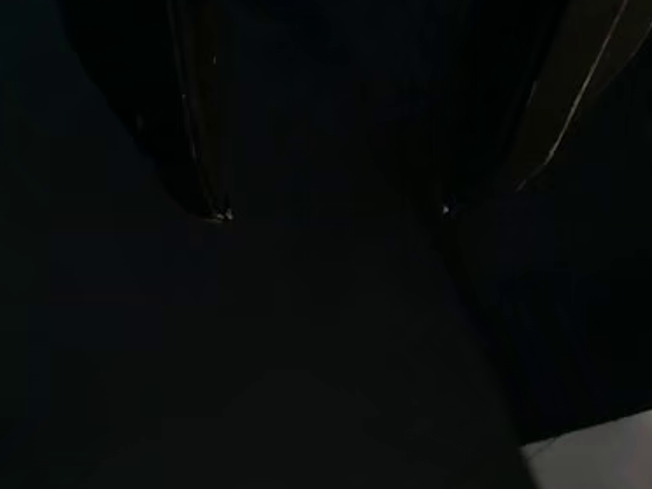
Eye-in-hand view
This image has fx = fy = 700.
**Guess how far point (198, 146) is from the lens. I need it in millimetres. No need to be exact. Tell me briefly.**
88 mm from the camera.

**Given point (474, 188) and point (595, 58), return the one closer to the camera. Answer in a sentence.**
Pretty sure it's point (595, 58).

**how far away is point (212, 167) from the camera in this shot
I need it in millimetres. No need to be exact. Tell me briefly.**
93 mm or so.

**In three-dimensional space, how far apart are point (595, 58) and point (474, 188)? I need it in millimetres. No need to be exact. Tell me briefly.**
Approximately 25 mm.

